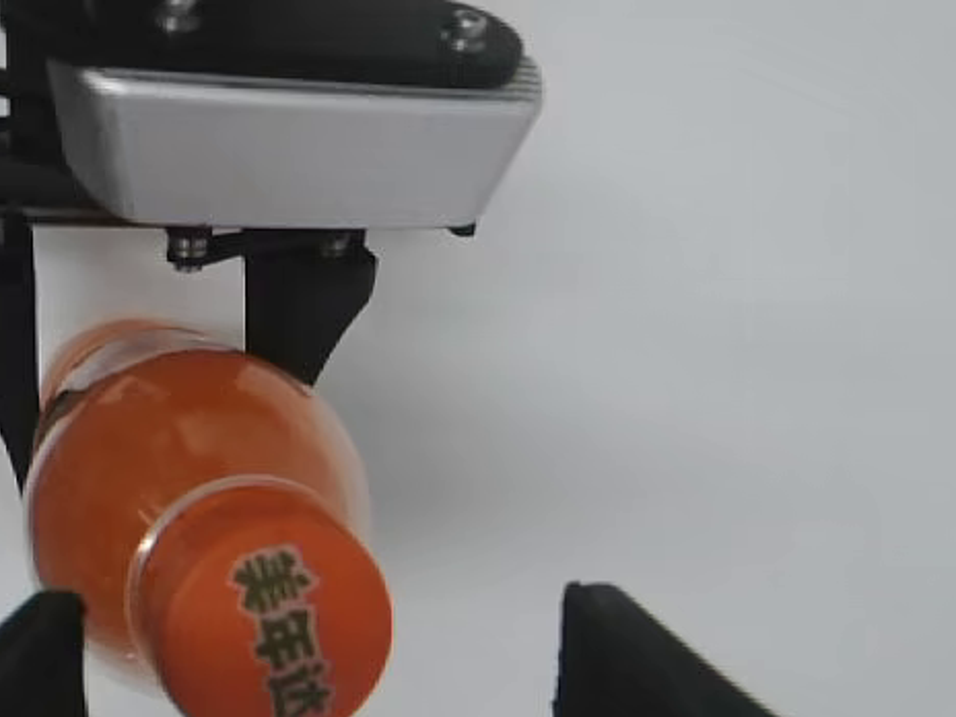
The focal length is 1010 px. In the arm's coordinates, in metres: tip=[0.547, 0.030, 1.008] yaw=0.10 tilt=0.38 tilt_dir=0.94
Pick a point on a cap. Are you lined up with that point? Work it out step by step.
Cap: at (279, 641)
Spot straight below the gripper: (331, 668)
Error right in the image ≈ -0.007 m
Error up in the image ≈ 0.005 m
Image right, in the arm's axes = (cos(yaw), sin(yaw)) = (cos(0.10), sin(0.10)) = (0.995, 0.100)
Image up, in the arm's axes = (-sin(yaw), cos(yaw)) = (-0.100, 0.995)
Move = error right * image right + error up * image up = -0.007 * (0.995, 0.100) + 0.005 * (-0.100, 0.995) = (-0.007, 0.004) m
Target = tip + move = (0.547, 0.030) + (-0.007, 0.004) = (0.540, 0.034) m
Length of the move = sqrt((-0.007)^2 + 0.004^2) = 0.008 m
Lined up (within 0.02 m)? 0.008 < 0.02, so yes
